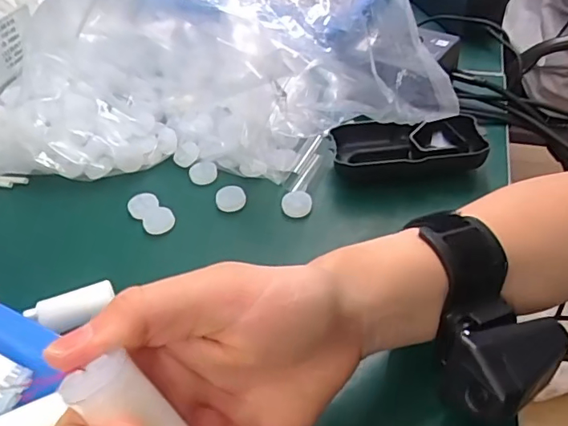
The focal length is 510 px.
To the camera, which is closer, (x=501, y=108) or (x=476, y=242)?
(x=476, y=242)

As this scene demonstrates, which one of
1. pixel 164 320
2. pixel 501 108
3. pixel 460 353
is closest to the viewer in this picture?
pixel 164 320

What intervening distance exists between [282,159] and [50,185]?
0.600 feet

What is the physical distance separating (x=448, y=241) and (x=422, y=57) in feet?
0.547

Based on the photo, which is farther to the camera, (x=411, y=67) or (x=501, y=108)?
(x=501, y=108)

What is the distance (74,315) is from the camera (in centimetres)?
29.4

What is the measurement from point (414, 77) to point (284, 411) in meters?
0.239

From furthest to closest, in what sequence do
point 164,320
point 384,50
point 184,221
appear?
point 184,221 → point 384,50 → point 164,320

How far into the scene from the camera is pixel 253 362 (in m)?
0.174

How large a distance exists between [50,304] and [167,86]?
27.1 cm

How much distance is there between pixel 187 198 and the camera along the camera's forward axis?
1.233 feet

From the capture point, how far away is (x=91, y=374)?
0.151 metres

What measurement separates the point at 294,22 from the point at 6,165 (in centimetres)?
25.5

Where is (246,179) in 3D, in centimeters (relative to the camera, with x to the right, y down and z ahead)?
(-2.8, -2.6, 38.7)

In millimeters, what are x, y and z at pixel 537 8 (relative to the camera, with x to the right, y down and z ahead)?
(503, -406, 999)

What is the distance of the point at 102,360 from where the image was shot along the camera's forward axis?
0.501 ft

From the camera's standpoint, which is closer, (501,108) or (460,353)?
(460,353)

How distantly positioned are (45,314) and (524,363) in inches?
9.83

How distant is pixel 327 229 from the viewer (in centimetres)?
35.8

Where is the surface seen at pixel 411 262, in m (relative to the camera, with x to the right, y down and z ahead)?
(0.057, 0.022, 0.227)

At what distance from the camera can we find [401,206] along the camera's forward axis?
0.367 metres

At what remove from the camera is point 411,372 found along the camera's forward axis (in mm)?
257

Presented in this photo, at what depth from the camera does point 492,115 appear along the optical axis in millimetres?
425
